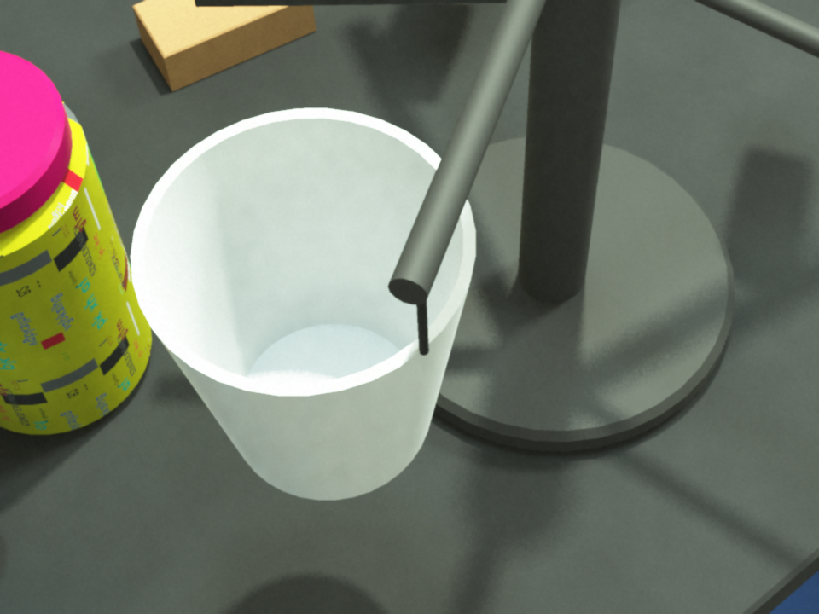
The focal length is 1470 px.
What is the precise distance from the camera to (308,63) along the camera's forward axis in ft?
2.136

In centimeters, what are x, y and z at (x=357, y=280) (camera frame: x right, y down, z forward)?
(-1.5, -0.8, 42.7)

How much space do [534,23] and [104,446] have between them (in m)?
0.278

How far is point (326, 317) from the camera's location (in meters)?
0.442

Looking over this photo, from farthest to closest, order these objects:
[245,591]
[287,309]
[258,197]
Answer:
[245,591] → [287,309] → [258,197]

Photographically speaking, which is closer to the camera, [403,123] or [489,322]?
[489,322]

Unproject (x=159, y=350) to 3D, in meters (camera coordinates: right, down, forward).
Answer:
(-0.098, 0.017, 0.576)

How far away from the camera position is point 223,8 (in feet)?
2.094

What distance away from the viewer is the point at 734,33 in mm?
652

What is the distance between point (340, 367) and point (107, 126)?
0.812 feet

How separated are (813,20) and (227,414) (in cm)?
39.5

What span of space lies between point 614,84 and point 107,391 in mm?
256

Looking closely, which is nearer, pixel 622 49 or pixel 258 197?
pixel 258 197

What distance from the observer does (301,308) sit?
43.7 centimetres

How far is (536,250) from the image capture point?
21.24 inches

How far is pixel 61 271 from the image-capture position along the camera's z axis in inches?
18.85

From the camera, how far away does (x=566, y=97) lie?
0.462 m

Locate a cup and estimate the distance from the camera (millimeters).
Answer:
(303, 293), 432 millimeters
